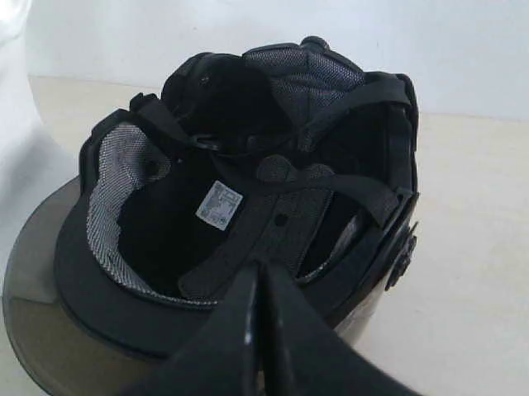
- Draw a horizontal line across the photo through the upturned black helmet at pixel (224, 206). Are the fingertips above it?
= no
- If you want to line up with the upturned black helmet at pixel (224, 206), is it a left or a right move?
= left
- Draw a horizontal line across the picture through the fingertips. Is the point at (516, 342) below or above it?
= below
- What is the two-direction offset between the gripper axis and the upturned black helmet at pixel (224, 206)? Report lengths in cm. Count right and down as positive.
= (-3.3, 8.3)
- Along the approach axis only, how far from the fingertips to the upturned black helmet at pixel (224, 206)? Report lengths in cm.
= 24.6
